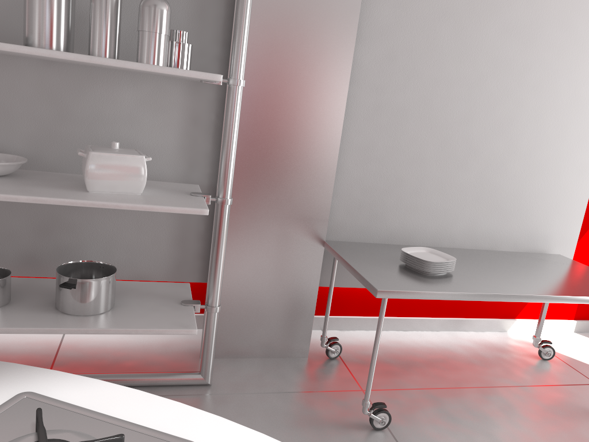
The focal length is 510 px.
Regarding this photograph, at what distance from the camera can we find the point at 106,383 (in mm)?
836

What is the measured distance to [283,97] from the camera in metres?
2.46

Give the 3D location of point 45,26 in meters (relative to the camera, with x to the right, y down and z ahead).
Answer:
(-0.88, -0.69, 1.81)

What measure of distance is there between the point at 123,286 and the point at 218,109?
38.0 inches

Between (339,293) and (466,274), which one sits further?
(339,293)

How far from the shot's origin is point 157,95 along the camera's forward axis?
238 cm

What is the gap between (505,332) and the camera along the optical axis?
361cm

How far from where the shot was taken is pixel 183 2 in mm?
2312

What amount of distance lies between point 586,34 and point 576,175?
2.64 ft

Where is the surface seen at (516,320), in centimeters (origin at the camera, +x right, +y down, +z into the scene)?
(158, 70, 362)

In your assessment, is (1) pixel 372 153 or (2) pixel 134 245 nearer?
(2) pixel 134 245

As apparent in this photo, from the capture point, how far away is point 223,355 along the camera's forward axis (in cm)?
272

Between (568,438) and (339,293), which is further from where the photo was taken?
(339,293)

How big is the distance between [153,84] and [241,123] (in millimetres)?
437

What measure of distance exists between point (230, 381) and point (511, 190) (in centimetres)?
193

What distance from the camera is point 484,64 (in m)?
2.76

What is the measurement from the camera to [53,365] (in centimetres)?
245

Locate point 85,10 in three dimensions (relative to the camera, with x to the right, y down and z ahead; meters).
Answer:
(-0.91, -0.92, 2.22)

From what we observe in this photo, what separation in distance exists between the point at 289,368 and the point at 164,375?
674 millimetres

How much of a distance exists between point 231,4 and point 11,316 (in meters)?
1.64

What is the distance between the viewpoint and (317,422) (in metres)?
2.29
